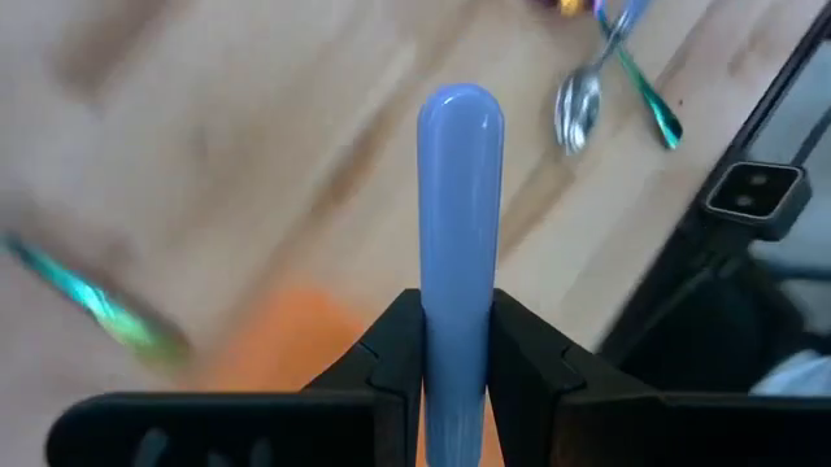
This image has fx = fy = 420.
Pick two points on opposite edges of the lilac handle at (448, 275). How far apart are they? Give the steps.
Actual size ≈ 1.4 cm
Endpoints: (421, 275), (494, 275)
Size in pixels = 494 - 421 = 73 px
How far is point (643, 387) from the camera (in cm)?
5.9
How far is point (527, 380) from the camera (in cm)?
6.8
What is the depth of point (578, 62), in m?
0.24
